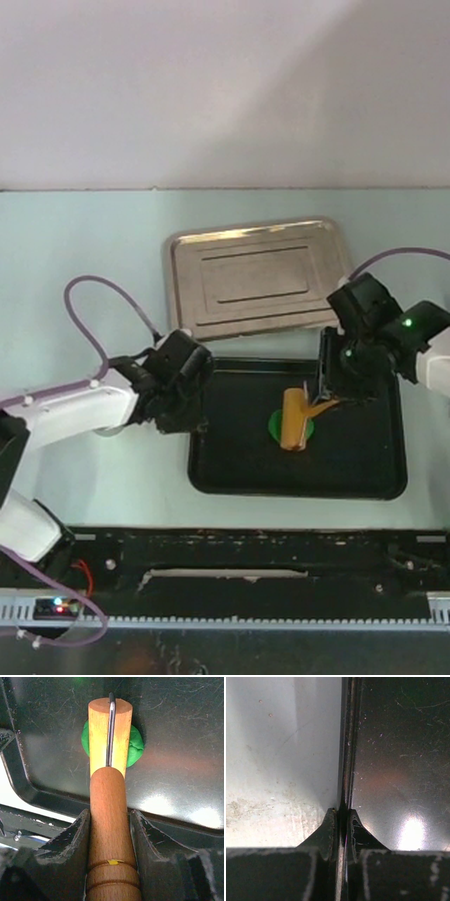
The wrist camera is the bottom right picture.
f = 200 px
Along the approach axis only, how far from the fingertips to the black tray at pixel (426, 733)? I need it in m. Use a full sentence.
For the fingertips to be even with the black tray at pixel (426, 733), the arm must advance 0.038 m.
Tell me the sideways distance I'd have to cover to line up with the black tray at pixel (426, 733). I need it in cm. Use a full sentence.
The left-right offset of the black tray at pixel (426, 733) with respect to the end effector is 5.9 cm to the right.
